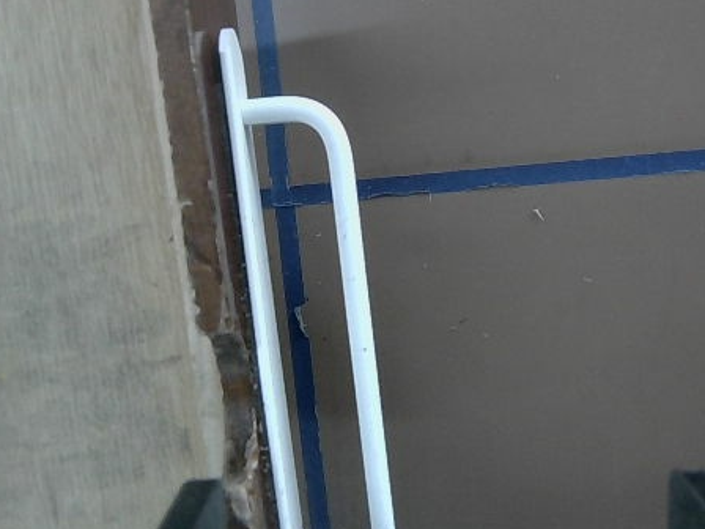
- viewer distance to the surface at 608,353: 35 cm
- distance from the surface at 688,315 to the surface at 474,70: 15 cm
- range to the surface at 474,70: 34 cm
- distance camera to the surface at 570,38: 33 cm
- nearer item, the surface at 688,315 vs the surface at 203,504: the surface at 203,504
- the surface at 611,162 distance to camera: 33 cm
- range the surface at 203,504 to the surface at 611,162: 26 cm
